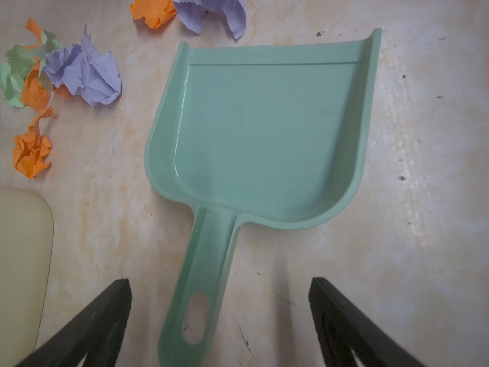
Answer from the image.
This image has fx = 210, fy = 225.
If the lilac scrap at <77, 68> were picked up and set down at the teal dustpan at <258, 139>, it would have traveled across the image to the right.
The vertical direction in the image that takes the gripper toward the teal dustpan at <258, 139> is up.
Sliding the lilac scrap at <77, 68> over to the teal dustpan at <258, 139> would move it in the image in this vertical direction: down.
